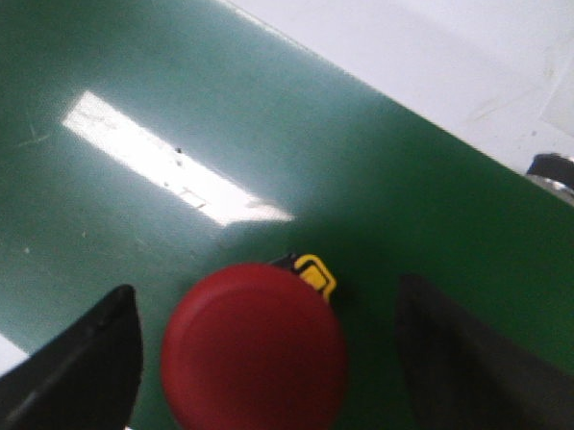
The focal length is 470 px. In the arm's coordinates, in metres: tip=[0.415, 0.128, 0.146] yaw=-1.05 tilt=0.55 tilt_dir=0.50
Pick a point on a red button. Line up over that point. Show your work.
Red button: pixel (254, 358)
Going straight down, the gripper lands at: (275, 317)
Gap right in the image ≈ -0.006 m
Gap up in the image ≈ -0.008 m
Image right, in the arm's axes = (cos(yaw), sin(yaw)) = (cos(-1.05), sin(-1.05)) = (0.498, -0.867)
Image up, in the arm's axes = (-sin(yaw), cos(yaw)) = (0.867, 0.498)
Move = gap right * image right + gap up * image up = -0.006 * (0.498, -0.867) + (-0.008) * (0.867, 0.498) = (-0.010, 0.001) m
Target = tip + move = (0.415, 0.128) + (-0.010, 0.001) = (0.405, 0.129) m
Distance to move = sqrt((-0.010)^2 + 0.001^2) = 0.010 m
Lined up already (within 0.02 m)? 0.010 < 0.02, so yes
